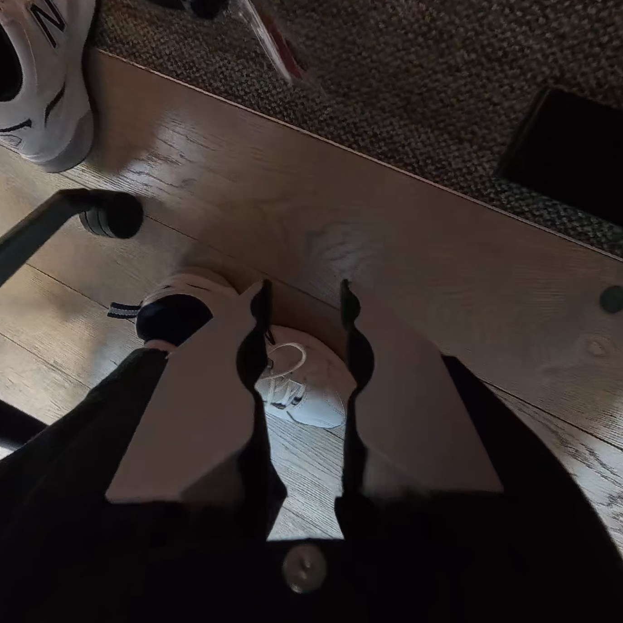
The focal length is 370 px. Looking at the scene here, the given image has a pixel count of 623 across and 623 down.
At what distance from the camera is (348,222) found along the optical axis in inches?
16.29

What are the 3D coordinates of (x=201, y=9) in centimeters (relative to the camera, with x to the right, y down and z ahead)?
(-11.7, -32.3, 39.4)

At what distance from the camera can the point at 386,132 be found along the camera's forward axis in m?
0.379

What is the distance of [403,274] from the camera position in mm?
409

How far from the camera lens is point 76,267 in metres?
0.565

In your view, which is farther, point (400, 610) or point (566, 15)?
point (566, 15)

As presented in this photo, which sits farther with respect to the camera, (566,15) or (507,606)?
(566,15)

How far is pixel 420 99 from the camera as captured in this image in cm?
36.2

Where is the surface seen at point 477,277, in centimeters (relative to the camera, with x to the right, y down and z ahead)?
(17.6, -3.6, 38.4)

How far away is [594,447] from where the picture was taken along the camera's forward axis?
390mm

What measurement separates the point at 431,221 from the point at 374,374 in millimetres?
336

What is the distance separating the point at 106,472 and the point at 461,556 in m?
0.061

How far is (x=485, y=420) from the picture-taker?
77 mm

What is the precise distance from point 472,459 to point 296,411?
0.418 metres

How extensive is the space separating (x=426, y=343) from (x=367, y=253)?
0.328m

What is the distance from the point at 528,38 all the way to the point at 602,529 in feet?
1.346

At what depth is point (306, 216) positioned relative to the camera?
0.428 metres

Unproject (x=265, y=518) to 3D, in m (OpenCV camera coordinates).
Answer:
(-0.057, 0.262, 0.461)

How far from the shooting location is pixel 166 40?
1.408 feet

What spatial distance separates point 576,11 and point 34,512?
46.6 centimetres
